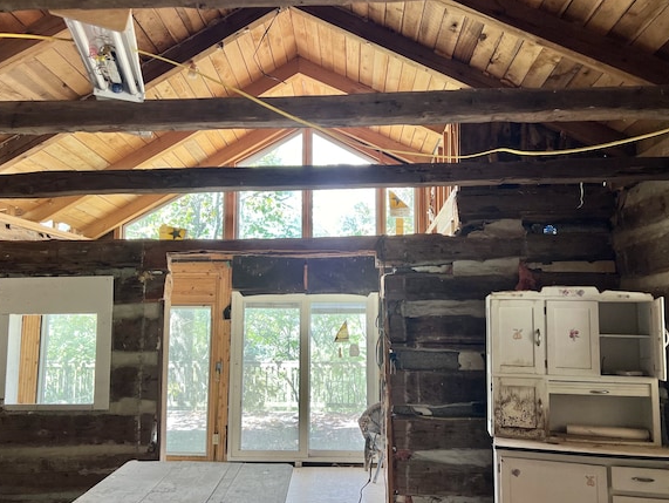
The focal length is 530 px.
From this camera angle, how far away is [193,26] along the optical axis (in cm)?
403

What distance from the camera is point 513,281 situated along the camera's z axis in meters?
4.19

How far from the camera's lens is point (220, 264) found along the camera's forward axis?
670 cm

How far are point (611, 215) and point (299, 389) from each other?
13.4 feet

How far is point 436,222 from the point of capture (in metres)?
5.45

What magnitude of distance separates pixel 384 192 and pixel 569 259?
254cm

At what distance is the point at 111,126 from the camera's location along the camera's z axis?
270 cm

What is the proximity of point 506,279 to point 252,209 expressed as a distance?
3.32 metres

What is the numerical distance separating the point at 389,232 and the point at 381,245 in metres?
1.96

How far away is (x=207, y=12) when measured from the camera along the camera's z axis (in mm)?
3969

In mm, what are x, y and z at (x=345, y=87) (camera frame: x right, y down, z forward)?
(102, -1606, 5185)

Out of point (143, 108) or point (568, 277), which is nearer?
point (143, 108)

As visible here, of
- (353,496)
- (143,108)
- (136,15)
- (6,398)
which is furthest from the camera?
(353,496)

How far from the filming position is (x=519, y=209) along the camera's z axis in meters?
4.26

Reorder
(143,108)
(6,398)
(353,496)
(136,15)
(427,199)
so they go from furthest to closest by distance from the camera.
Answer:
(427,199) → (353,496) → (6,398) → (136,15) → (143,108)

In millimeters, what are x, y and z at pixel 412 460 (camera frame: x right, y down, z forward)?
(607, 1617, 4057)

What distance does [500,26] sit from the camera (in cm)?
321

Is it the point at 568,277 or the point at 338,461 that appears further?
the point at 338,461

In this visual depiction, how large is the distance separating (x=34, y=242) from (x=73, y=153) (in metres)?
0.91

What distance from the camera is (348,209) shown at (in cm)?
635

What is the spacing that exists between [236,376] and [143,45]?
4092 millimetres

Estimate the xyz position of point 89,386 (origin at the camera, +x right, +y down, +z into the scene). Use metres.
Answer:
(-2.65, 1.46, 5.59)

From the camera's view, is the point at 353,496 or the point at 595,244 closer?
the point at 595,244
